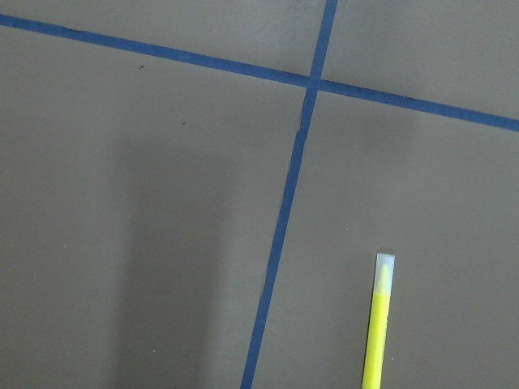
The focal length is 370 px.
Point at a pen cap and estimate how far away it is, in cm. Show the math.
Location: (384, 267)
Endpoints: (382, 294), (386, 253)
Size in pixels = sqrt((386 - 382)^2 + (294 - 253)^2) = 41 px
True size ≈ 3.9 cm
Distance = focal length * true size / size in pixels = 370 * 3.9 / 41 = 35.2 cm
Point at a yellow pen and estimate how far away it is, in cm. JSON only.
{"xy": [377, 342], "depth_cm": 35.0}
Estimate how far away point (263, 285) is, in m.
0.352
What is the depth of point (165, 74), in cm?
34.7
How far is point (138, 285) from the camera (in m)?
0.355
